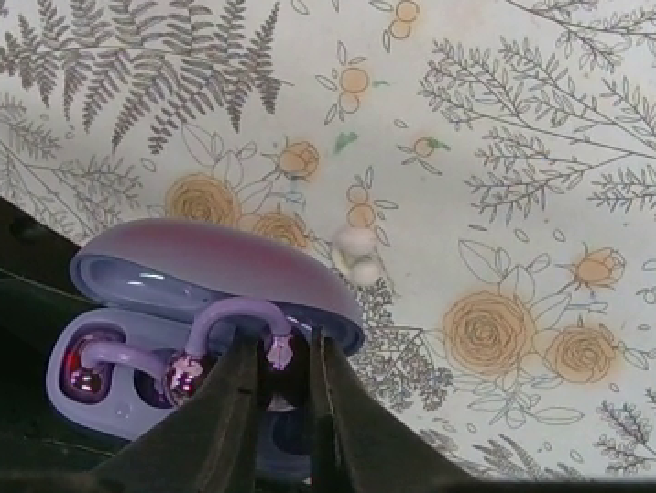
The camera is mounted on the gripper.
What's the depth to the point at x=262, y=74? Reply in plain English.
About 33.3 cm from the camera.
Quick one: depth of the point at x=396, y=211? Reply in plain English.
Depth: 33.0 cm.
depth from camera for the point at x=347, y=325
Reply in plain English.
14.9 cm.
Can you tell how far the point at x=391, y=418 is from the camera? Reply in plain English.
Around 10.0 cm.
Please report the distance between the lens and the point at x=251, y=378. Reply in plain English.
12.0 cm, roughly.
